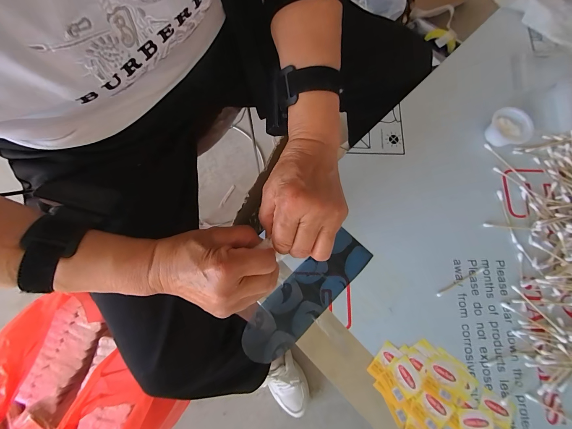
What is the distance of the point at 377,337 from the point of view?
326 mm

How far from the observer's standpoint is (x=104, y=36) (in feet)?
0.50

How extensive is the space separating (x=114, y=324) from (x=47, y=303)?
356 mm

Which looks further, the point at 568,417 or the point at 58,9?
the point at 568,417

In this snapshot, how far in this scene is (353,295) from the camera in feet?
1.10

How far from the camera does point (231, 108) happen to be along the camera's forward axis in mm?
421

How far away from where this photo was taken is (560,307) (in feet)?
1.09

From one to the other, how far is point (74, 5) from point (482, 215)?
45.2cm

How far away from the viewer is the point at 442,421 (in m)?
0.30

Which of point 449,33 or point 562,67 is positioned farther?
point 449,33

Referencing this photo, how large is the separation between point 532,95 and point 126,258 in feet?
1.90

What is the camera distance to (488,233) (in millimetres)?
356

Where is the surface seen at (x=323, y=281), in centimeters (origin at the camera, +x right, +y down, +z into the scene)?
(4.8, 8.5, 33.7)

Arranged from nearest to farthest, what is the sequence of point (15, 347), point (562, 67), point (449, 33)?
point (562, 67), point (15, 347), point (449, 33)

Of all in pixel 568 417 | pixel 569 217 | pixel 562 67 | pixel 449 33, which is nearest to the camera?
pixel 568 417

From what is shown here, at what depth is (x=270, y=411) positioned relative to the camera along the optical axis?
2.306 feet

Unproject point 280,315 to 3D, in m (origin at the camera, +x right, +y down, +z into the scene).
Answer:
(-0.007, 0.125, 0.328)

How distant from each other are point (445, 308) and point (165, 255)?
0.33m

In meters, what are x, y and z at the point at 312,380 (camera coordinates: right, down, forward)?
(0.070, 0.446, 0.712)

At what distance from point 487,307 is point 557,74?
1.180ft

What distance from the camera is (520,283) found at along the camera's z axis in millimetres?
338

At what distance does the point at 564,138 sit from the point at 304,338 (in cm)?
45.5

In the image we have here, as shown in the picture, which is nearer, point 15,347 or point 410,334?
point 410,334
